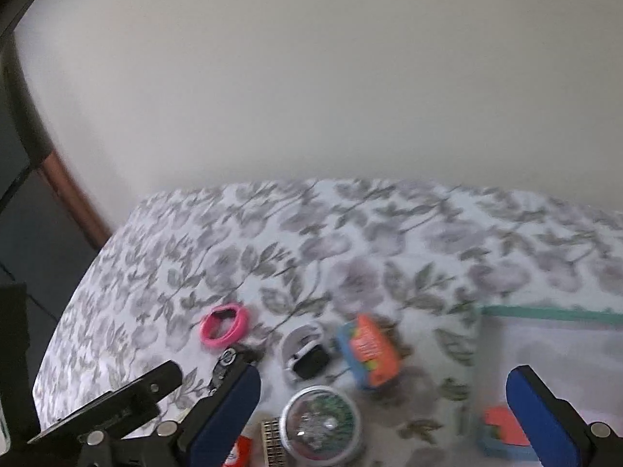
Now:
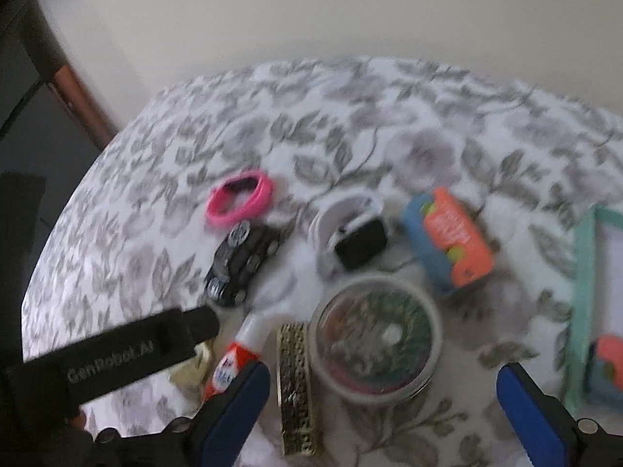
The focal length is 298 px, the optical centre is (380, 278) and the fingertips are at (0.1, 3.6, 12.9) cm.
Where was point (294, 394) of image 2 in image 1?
[277, 462]
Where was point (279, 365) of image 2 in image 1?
[265, 444]
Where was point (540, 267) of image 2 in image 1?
[443, 360]
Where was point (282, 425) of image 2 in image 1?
out of view
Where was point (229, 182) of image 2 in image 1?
[215, 311]
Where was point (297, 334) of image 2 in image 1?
[274, 425]
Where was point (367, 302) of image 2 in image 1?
[314, 403]
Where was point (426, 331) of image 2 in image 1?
[351, 420]
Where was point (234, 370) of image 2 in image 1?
[236, 450]
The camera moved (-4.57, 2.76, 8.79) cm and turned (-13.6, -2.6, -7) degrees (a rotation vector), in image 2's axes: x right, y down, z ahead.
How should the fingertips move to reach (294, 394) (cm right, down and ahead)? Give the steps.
Same point in image 1: (277, 462)
Lens distortion: too large to triangulate
Estimated depth ~ 15.6 cm
Right of the camera ~ -4.9 cm
Down from the camera ~ 6.6 cm
From the fingertips = (right, down, depth) - fingertips = (-4.9, 6.6, 15.6) - (0.1, 3.6, 12.9) = (-5.0, 3.0, 2.7) cm
If I closed now, would that point be between the fingertips? no
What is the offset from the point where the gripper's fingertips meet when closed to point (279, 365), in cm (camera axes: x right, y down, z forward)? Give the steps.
Same point in image 1: (265, 444)
Lens distortion: too large to triangulate
Estimated depth ~ 16.4 cm
Right of the camera ~ -6.0 cm
Down from the camera ~ 5.2 cm
From the fingertips = (right, down, depth) - fingertips = (-6.0, 5.2, 16.4) - (0.1, 3.6, 12.9) = (-6.1, 1.6, 3.5) cm
If I closed now, would that point be between the fingertips? no
